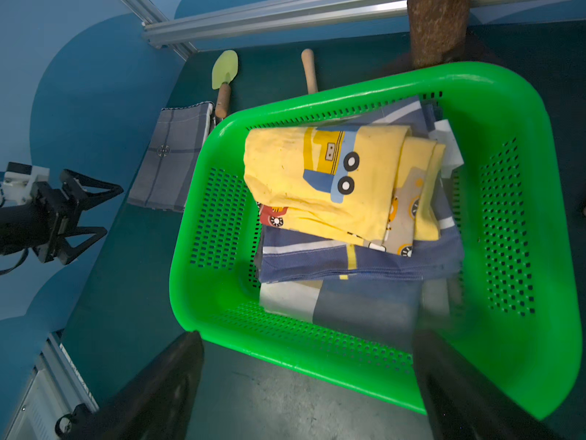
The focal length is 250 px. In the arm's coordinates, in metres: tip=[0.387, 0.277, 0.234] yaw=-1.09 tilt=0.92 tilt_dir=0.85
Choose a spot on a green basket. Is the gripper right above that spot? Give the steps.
Green basket: pixel (522, 343)
Spot straight below the gripper: (377, 332)
Gap right in the image ≈ 0.105 m
Gap up in the image ≈ -0.003 m
Image right, in the arm's axes = (cos(yaw), sin(yaw)) = (cos(-1.09), sin(-1.09)) = (0.462, -0.887)
Image up, in the arm's axes = (-sin(yaw), cos(yaw)) = (0.887, 0.462)
Move = gap right · image right + gap up · image up = 0.105 · (0.462, -0.887) + (-0.003) · (0.887, 0.462) = (0.046, -0.095) m
Target = tip + move = (0.387, 0.277) + (0.046, -0.095) = (0.433, 0.182) m
Distance to move = √(0.046² + (-0.095)²) = 0.106 m
Lined up (within 0.02 m)? 0.106 ≥ 0.02, so no
